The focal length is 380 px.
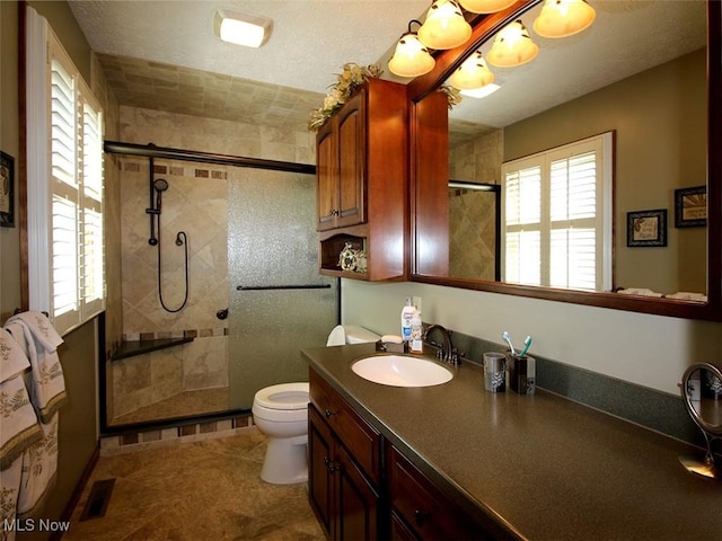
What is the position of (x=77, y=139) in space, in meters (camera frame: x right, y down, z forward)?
(-1.32, -0.61, 1.75)

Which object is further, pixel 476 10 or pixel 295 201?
pixel 295 201

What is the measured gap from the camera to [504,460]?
2.65ft

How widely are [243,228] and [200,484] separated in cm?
168

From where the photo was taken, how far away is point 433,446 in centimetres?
87

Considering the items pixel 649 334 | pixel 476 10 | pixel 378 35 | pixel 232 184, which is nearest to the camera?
pixel 649 334

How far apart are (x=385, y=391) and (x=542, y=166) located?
0.91m

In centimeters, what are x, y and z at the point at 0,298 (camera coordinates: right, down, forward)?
(-113, 9, 118)

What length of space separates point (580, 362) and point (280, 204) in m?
2.32

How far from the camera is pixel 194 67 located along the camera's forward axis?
94.8 inches

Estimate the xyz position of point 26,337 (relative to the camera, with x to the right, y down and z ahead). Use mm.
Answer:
(-1011, 203, 1134)

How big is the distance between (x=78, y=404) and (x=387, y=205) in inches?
75.7

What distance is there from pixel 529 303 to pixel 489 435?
1.72ft

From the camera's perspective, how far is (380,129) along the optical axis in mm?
1835

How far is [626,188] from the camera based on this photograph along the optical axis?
3.15 feet

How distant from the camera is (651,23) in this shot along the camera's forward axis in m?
0.92

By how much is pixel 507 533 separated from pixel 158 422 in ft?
8.71

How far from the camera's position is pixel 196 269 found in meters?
3.35

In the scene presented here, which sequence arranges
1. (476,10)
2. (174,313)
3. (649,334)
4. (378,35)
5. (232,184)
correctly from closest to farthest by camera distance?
(649,334) → (476,10) → (378,35) → (232,184) → (174,313)

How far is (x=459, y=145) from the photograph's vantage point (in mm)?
1643

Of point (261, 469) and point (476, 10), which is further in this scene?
point (261, 469)

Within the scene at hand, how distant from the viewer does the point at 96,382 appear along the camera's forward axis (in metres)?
2.34

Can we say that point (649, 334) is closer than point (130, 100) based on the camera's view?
Yes
